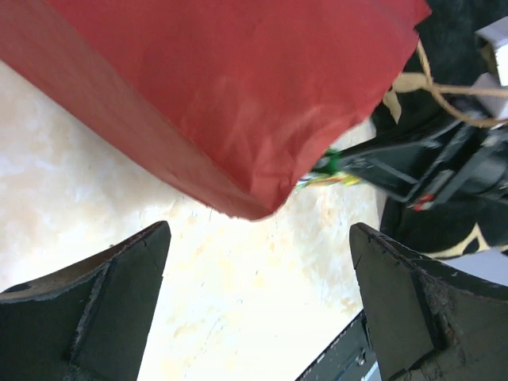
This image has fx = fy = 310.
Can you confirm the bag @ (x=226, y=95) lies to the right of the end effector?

No

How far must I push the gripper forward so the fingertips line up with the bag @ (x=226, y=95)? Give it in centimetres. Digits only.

5.9

